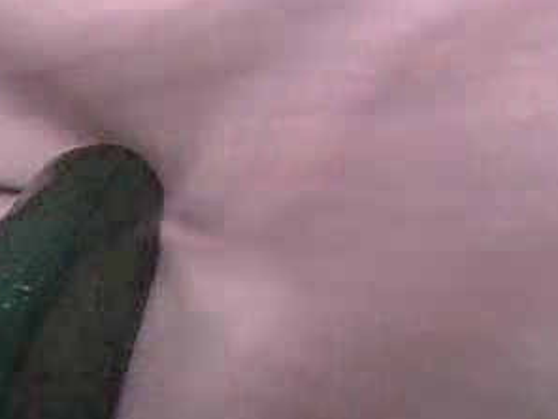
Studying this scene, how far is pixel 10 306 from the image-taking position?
6.6 cm

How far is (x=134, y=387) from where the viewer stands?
9.0 centimetres

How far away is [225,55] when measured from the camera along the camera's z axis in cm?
8.6

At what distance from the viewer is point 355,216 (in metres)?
0.088

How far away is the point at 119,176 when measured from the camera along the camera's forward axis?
8.7cm

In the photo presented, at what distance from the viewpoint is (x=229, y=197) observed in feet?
0.304

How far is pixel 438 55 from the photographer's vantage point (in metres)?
0.082

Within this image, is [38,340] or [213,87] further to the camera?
[213,87]

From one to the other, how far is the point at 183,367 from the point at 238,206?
0.019 m

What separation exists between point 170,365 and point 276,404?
0.044 feet

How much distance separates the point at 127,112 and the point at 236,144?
0.013 metres

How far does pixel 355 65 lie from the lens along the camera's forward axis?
0.085 m

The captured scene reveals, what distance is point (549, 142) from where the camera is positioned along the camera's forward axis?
0.249 ft

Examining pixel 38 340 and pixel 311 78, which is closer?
pixel 38 340

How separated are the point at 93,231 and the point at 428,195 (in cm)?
3.5

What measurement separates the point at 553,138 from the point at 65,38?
0.054m

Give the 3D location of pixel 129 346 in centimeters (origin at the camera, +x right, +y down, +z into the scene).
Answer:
(-1.6, 1.4, 8.4)

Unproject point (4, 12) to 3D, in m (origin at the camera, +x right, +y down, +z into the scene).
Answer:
(-0.030, -0.022, 0.087)

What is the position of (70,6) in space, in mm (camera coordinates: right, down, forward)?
(-22, -22, 84)
